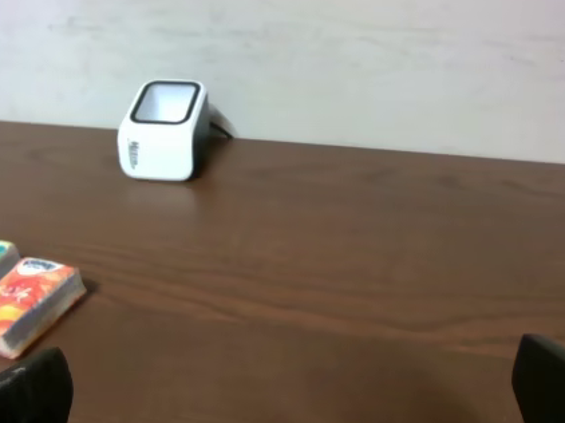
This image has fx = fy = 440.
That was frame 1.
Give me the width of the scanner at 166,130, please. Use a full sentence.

Side to side, the width of the scanner at 166,130 is about 101 mm.

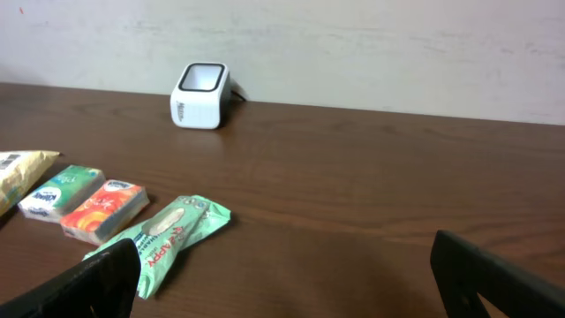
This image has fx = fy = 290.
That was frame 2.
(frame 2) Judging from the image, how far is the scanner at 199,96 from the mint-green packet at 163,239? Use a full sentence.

Measured point to point, the scanner at 199,96 and the mint-green packet at 163,239 are 281 mm apart.

